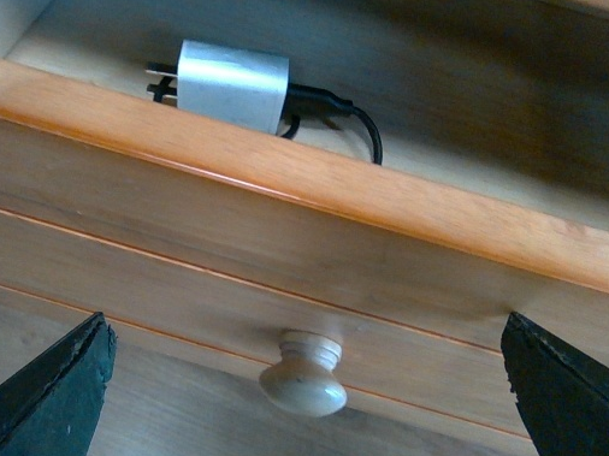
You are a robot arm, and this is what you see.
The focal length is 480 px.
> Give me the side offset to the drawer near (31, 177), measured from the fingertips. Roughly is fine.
5 cm left, roughly.
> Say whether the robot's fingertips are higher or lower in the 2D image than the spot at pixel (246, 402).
In the 2D image, the robot's fingertips appear higher than the spot at pixel (246, 402).
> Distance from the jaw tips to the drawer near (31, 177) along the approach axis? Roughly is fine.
1 cm from the fingertips.
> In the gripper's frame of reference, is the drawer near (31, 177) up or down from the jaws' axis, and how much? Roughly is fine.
You'd move 3 cm up.
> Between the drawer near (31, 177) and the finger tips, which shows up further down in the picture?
In the picture, the finger tips appear further down.
